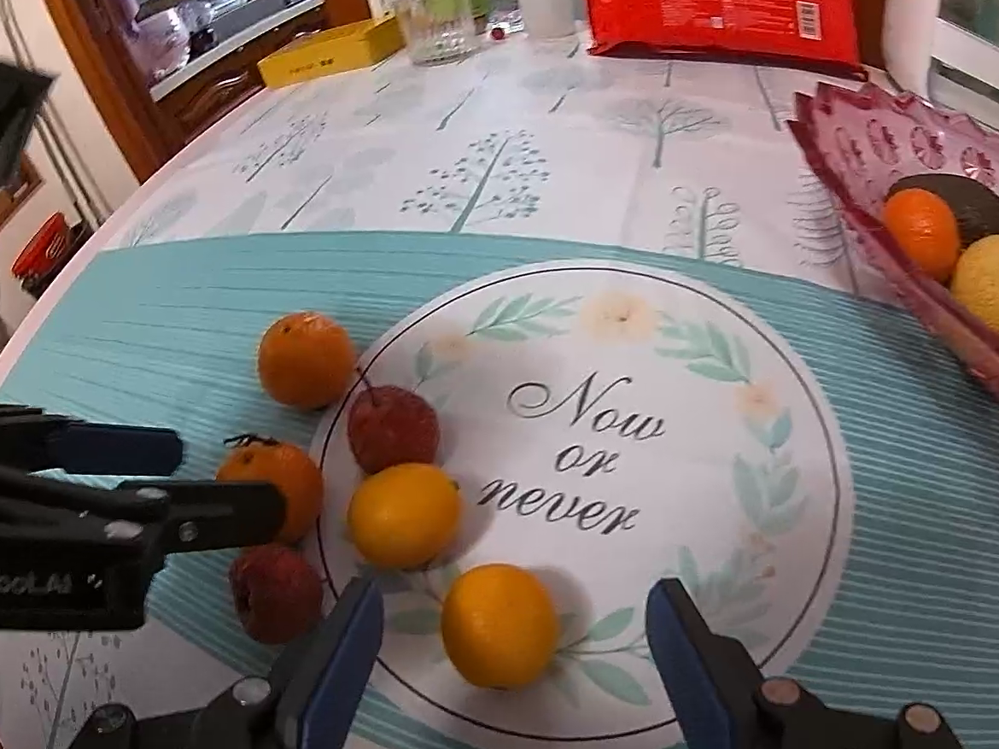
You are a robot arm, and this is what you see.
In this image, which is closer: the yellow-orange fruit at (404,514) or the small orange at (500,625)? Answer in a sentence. Of the yellow-orange fruit at (404,514) and the small orange at (500,625), nearest the camera position is the small orange.
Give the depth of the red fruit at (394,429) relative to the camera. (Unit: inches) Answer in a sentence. The red fruit at (394,429) sits 6.6 in from the camera.
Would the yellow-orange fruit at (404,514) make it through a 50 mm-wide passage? Yes
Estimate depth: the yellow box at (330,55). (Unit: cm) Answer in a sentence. The range from the camera to the yellow box at (330,55) is 48.0 cm.
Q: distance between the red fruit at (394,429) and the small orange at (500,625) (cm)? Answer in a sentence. The 3D distance between the red fruit at (394,429) and the small orange at (500,625) comes to 7.5 cm.
